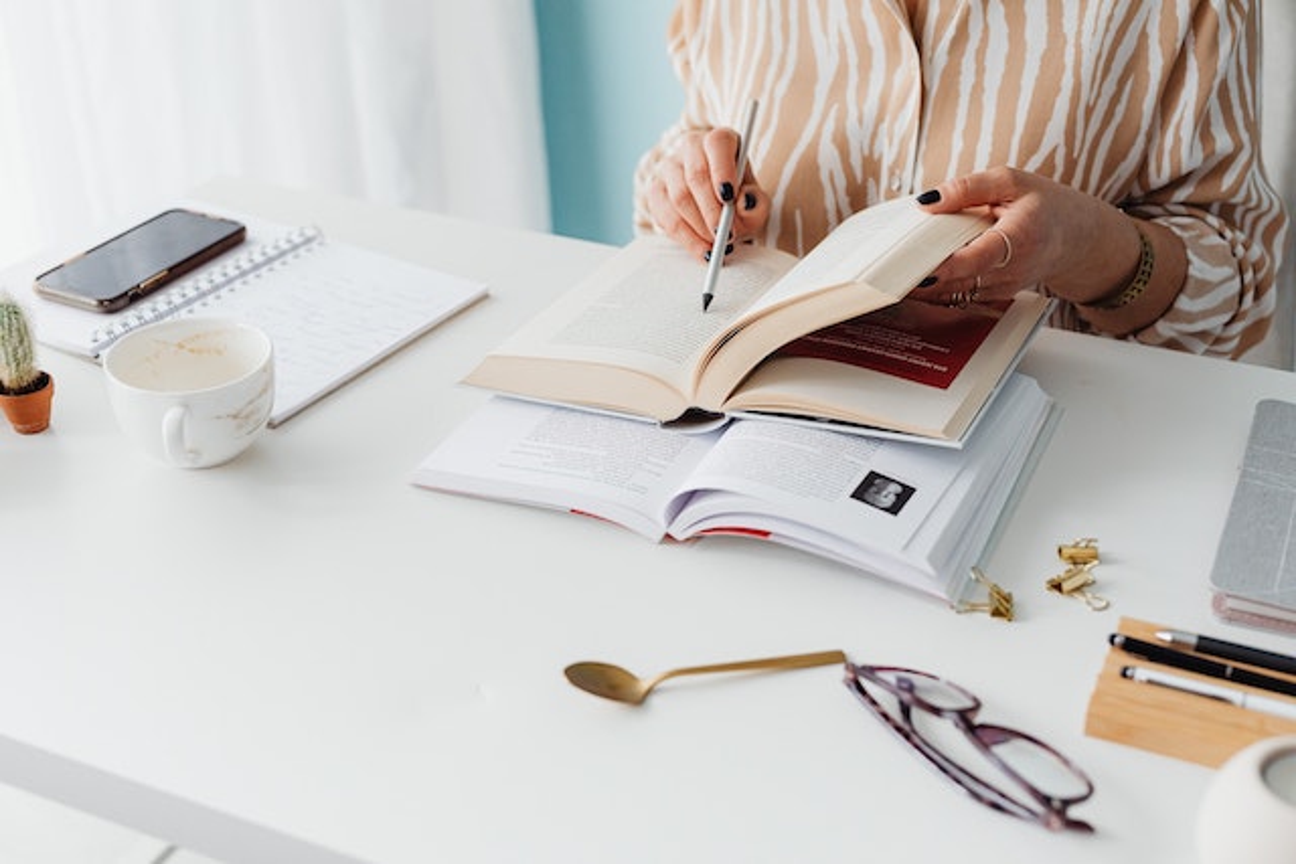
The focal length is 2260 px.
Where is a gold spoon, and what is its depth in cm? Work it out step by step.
Location: (640, 686)
Edge pixels: (572, 682), (845, 658)
Span in the image = sqrt((845 - 572)^2 + (682 - 658)^2) = 274 px
Physical span: about 12.4 cm
Distance = focal length * physical span / span in the image = 2260 * 12.4 / 274 = 102.3 cm
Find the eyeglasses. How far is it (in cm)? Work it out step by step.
Location: (975, 747)
Edge pixels: (847, 664), (1092, 828)
Span in the image = sqrt((1092 - 847)^2 + (828 - 664)^2) = 295 px
Physical span: about 12.9 cm
Distance = focal length * physical span / span in the image = 2260 * 12.9 / 295 = 98.8 cm
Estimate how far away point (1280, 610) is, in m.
1.044
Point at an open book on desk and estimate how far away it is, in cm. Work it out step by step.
Location: (760, 484)
Edge pixels: (426, 460), (1009, 496)
Span in the image = sqrt((1009 - 426)^2 + (496 - 460)^2) = 584 px
Physical span: about 29.0 cm
Distance = focal length * physical span / span in the image = 2260 * 29.0 / 584 = 112.2 cm
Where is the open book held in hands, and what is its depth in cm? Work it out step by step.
Location: (778, 332)
Edge pixels: (470, 373), (1041, 316)
Span in the image = sqrt((1041 - 470)^2 + (373 - 316)^2) = 574 px
Physical span: about 30.1 cm
Distance = focal length * physical span / span in the image = 2260 * 30.1 / 574 = 118.5 cm
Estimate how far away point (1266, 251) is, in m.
1.409
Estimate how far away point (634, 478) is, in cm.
114.0
